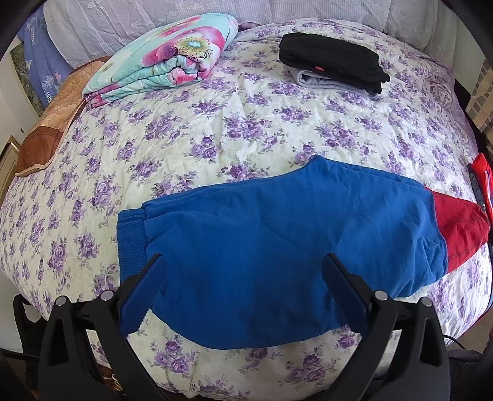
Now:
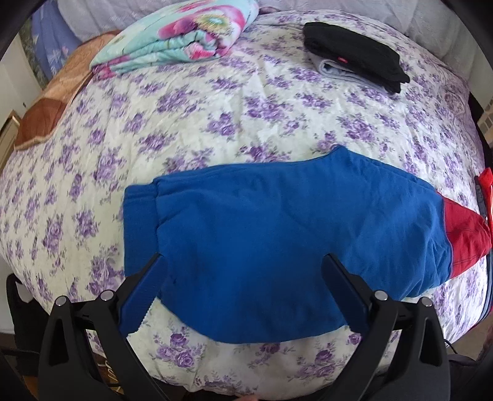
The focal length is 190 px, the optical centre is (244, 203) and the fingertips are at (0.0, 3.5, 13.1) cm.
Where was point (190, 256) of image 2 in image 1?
[177, 270]
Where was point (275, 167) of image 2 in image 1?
[253, 184]
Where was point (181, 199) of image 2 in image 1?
[165, 220]
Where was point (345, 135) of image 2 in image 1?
[324, 144]
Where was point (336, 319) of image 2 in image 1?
[322, 324]
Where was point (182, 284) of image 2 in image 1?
[172, 296]
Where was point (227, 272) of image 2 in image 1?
[212, 283]
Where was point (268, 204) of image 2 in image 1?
[247, 219]
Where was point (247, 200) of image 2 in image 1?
[226, 217]
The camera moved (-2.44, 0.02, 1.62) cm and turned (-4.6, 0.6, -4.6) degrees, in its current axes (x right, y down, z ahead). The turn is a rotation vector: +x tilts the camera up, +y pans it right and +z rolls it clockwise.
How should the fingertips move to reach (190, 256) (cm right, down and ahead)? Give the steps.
In image 1: (177, 270)
Lens distortion: too large to triangulate
Depth by eye ~ 14.8 cm
Right of the camera ~ -4.4 cm
Down from the camera ~ 4.4 cm
From the fingertips = (right, down, depth) - fingertips = (-4.4, 4.4, 14.8) - (0.0, 3.5, 13.1) = (-4.4, 0.9, 1.7) cm
Between the fingers? maybe
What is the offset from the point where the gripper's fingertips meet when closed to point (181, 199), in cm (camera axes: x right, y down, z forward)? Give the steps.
In image 1: (165, 220)
Lens distortion: too large to triangulate
Depth by eye ~ 15.6 cm
Right of the camera ~ -5.4 cm
Down from the camera ~ -0.3 cm
From the fingertips = (right, down, depth) - fingertips = (-5.4, -0.3, 15.6) - (0.0, 3.5, 13.1) = (-5.4, -3.8, 2.5) cm
Between the fingers? no
